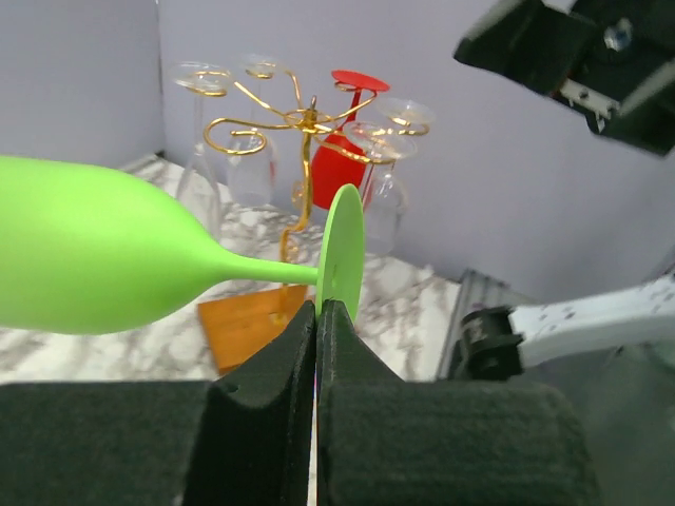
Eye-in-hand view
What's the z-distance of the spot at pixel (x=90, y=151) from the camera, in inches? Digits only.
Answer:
31.1
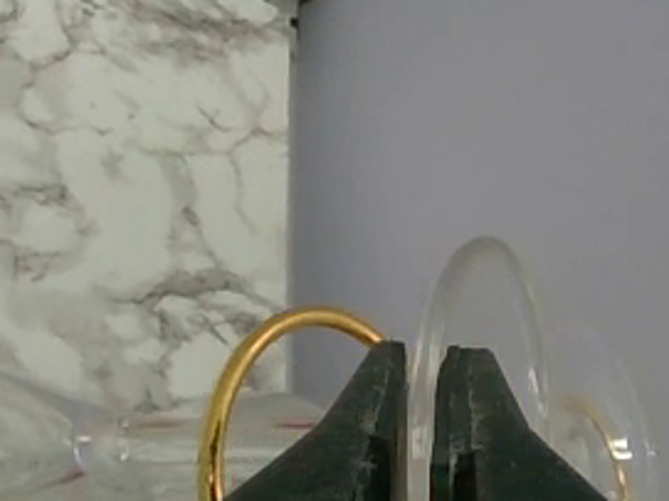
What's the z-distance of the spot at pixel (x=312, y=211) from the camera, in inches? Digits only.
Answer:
28.1
